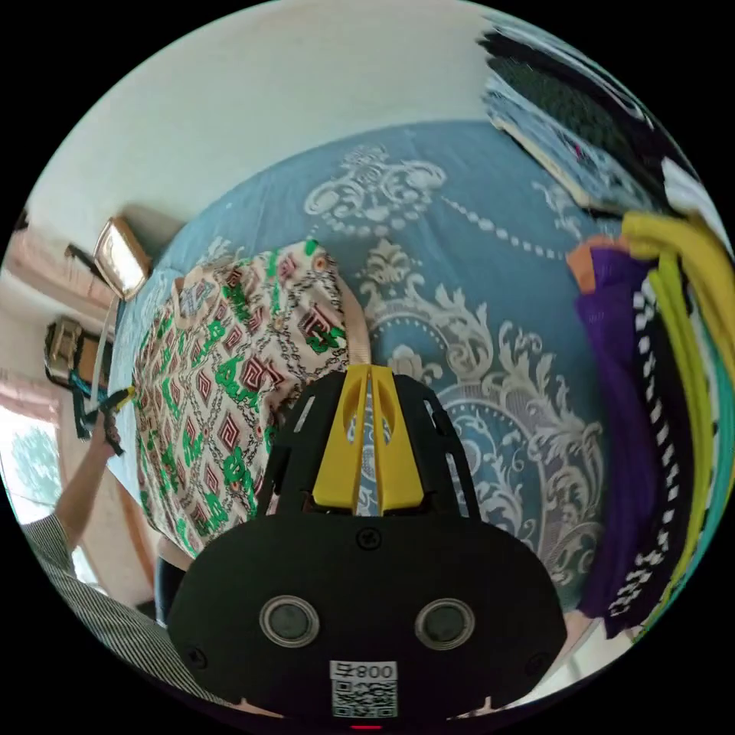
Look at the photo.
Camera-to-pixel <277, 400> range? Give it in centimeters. 21.4 cm.
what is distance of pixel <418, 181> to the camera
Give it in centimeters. 24.6 cm.
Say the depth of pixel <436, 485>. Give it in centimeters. 6.2 cm.
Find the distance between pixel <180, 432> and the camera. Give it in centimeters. 28.1 cm.
